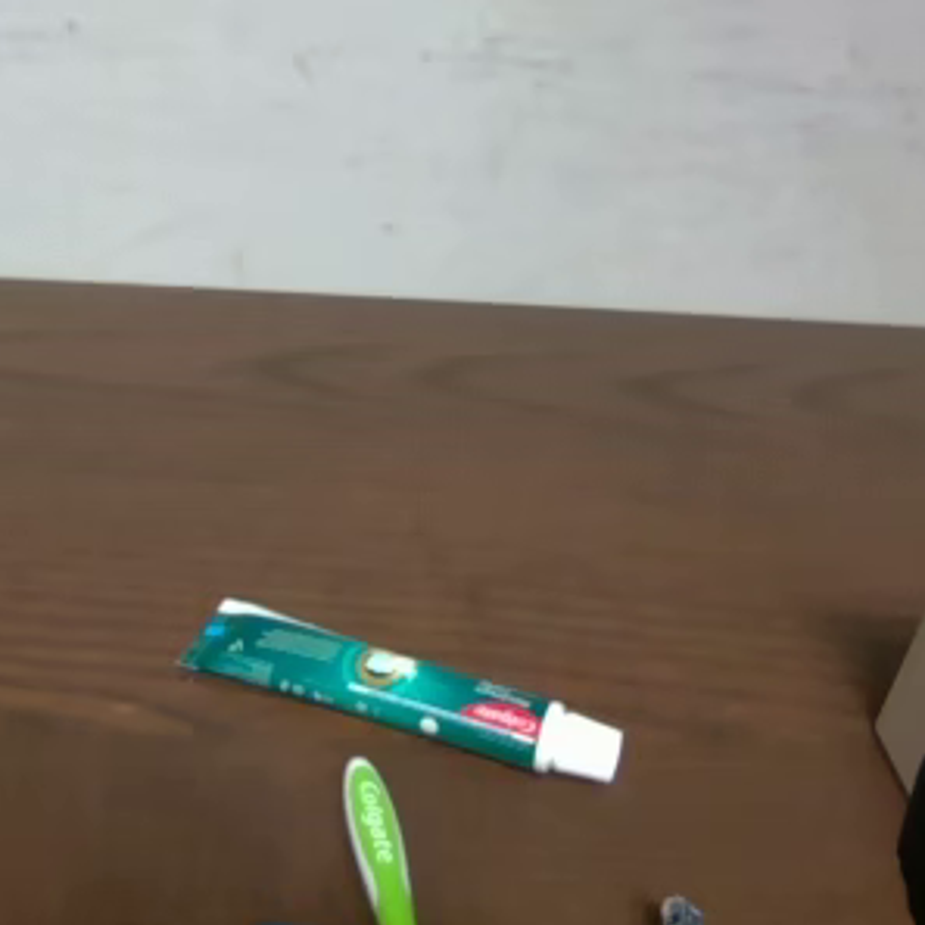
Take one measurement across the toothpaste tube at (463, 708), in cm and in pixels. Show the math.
Physical size ≈ 14.0 cm
Endpoints: (206, 632), (618, 754)
Size in the image = √((618 − 206)² + (754 − 632)²) = 430 px
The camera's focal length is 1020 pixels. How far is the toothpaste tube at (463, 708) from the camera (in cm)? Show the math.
Depth = focal length × physical size ÷ size in the image = 1020 × 14.0 ÷ 430 = 33.2 cm
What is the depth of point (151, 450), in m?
0.453
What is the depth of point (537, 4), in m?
0.533
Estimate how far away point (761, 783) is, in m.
0.316
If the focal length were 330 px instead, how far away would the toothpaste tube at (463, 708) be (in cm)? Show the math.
Depth = focal length × physical size ÷ size in the image = 330 × 14.0 ÷ 430 = 10.7 cm
